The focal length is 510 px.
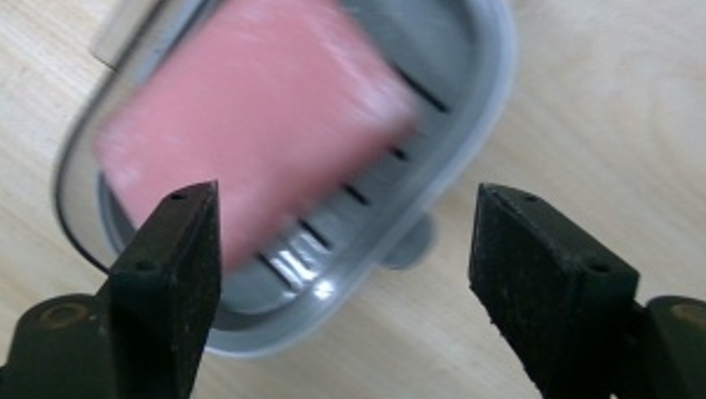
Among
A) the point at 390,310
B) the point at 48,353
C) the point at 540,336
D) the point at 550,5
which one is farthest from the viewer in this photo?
the point at 390,310

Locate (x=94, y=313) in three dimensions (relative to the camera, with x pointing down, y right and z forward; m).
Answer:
(0.015, -0.034, 0.065)

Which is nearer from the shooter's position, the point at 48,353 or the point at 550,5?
the point at 48,353

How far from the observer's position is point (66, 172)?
182mm

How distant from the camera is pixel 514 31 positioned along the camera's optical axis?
0.568 ft

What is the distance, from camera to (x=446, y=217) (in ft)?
0.612

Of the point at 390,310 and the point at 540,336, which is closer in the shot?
the point at 540,336

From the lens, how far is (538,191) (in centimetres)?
18.4

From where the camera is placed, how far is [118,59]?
0.574 feet

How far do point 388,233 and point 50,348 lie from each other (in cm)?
9.1

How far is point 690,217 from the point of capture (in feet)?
0.609

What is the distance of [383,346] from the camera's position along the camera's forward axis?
0.648 ft

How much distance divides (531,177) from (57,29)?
0.579 ft

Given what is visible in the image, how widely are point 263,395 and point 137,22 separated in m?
0.150

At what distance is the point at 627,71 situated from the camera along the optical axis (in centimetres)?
17.6

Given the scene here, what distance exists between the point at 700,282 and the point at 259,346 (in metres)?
0.156

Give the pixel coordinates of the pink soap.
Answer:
[261, 139]

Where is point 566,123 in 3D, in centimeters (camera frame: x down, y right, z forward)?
(-2.6, 7.2, 17.9)
